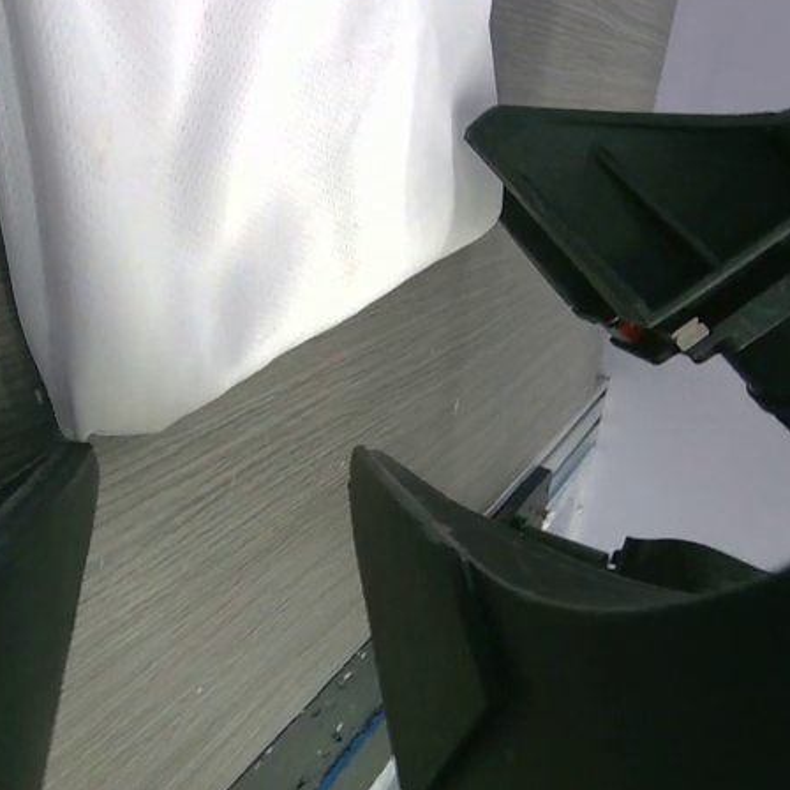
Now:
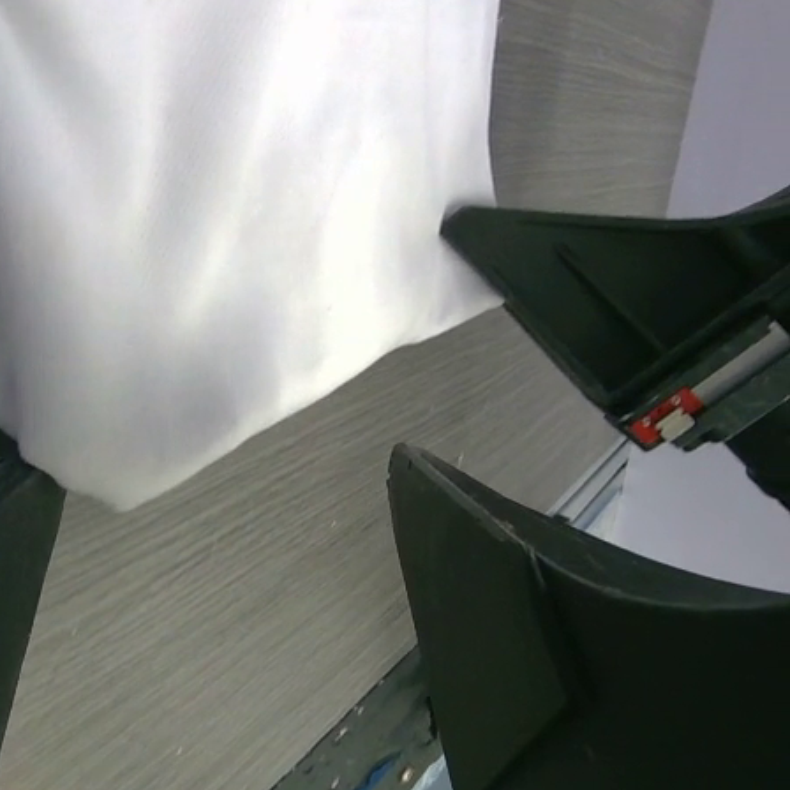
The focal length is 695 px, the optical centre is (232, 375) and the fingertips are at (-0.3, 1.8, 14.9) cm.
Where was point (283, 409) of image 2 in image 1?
[307, 331]
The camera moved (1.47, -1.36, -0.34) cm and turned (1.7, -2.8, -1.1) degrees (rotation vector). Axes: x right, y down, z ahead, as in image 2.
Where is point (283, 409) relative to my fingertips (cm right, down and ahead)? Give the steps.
Same point in image 1: (307, 331)
Lens distortion: small
Without the rotation = (307, 331) rotated by (-1.7, 2.8, 1.1) degrees = (342, 353)
Disparity in x = 342 - 283 = 59 px
Pixels from centre = 342 - 232 = 110 px
Depth = (focal length * move right - pixels from centre * move ahead) / disparity = (695 * 1.47 - 110 * (-0.34)) / 59 = (1021.65 - (-37.4)) / 59 = 1059.05 / 59 = 17.9 cm
Right of the camera = (x - centre x) * depth / focal length = (283 - 232) * 17.9 / 695 = 1.3 cm
Down from the camera = (y - centre y) * depth / focal length = (409 - 375) * 17.9 / 695 = 0.9 cm
From the fingertips = (right, down, depth) - fingertips = (1.3, 0.9, 17.9) - (-0.3, 1.8, 14.9) = (1.6, -0.9, 3.0) cm
Would closing now pinch that exact spot? no
